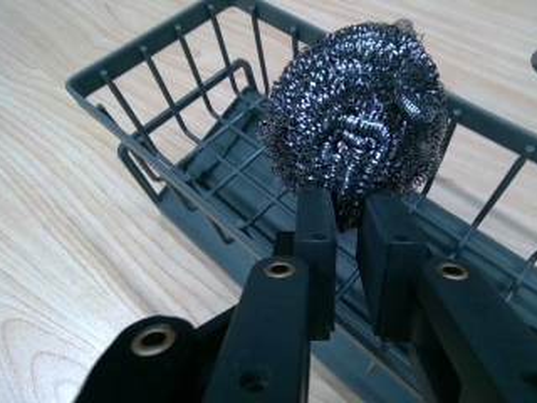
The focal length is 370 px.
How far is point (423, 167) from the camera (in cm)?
11.1
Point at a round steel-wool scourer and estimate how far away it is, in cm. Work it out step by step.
Location: (356, 116)
Edge pixels: (312, 47), (400, 192)
Span in pixels = sqrt((400 - 312)^2 + (192 - 47)^2) = 170 px
True span ≈ 5.1 cm
Depth = focal length * true span / span in pixels = 370 * 5.1 / 170 = 11.1 cm
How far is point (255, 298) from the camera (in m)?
0.062
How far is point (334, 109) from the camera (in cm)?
10.5
